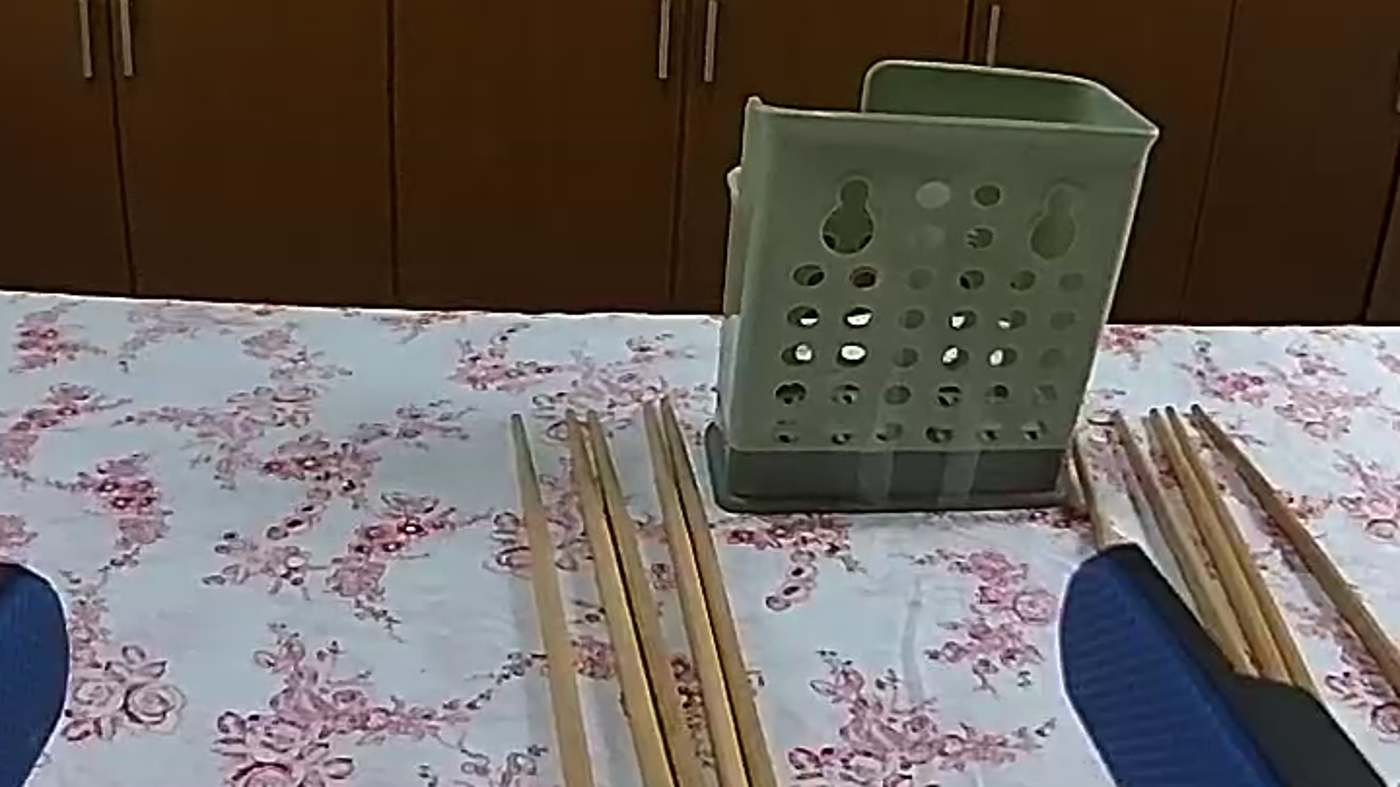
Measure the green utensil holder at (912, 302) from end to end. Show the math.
True size ≈ 15.3 cm
Opposite edges: (907, 508), (952, 64)
Size in the image = √((952 - 907)² + (508 - 64)²) = 446 px
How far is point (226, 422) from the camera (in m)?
0.43
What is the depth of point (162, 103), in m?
1.51
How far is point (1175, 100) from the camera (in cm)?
152.6
